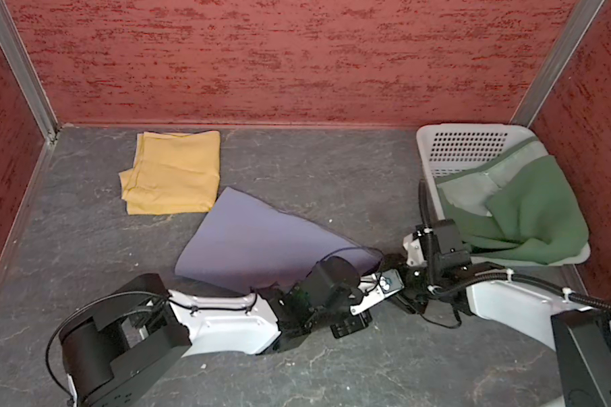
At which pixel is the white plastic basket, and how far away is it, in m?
(442, 149), 1.144 m
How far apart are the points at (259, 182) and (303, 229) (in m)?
0.174
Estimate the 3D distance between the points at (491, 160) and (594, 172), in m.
0.211
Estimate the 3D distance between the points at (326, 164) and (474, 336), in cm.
48.9
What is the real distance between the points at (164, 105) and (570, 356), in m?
0.998
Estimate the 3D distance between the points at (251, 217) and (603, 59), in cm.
79.0
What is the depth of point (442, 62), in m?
1.128
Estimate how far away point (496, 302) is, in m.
0.624
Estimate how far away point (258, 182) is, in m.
1.143
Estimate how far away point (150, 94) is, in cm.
120.4
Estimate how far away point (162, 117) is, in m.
1.270
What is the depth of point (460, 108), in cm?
124.5
